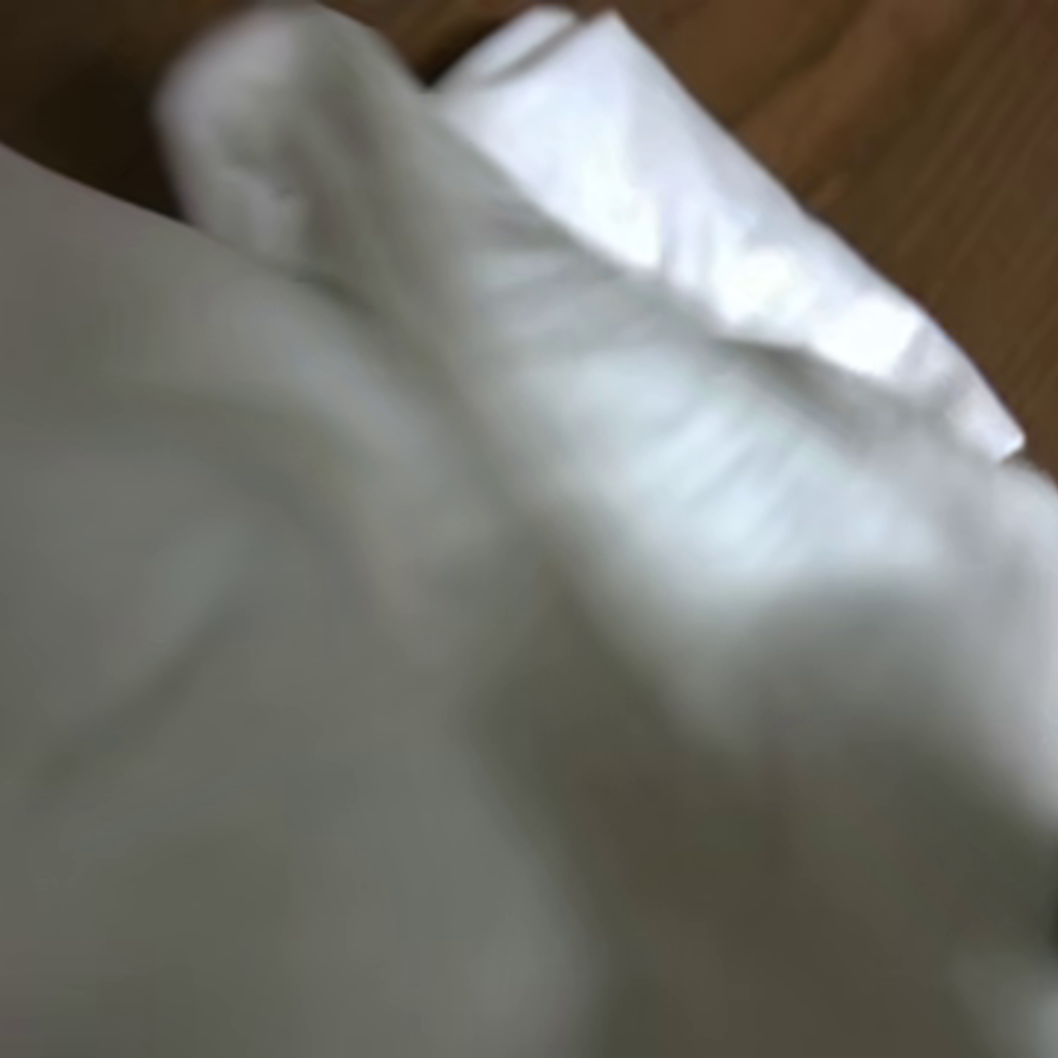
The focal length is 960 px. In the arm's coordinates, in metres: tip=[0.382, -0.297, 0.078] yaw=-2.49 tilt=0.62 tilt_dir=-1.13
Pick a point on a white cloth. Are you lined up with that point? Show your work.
White cloth: at (398, 671)
Spot straight below the gripper: (603, 789)
Offset right in the image: about -0.035 m
Offset up in the image: about 0.019 m
Image right, in the arm's axes = (cos(yaw), sin(yaw)) = (cos(-2.49), sin(-2.49)) = (-0.795, -0.606)
Image up, in the arm's axes = (-sin(yaw), cos(yaw)) = (0.606, -0.795)
Move = offset right * image right + offset up * image up = -0.035 * (-0.795, -0.606) + 0.019 * (0.606, -0.795) = (0.039, 0.006) m
Goal = tip + move = (0.382, -0.297) + (0.039, 0.006) = (0.421, -0.291) m
Distance to move = sqrt(0.039^2 + 0.006^2) = 0.039 m
Lined up (within 0.02 m)? 0.039 >= 0.02, so no
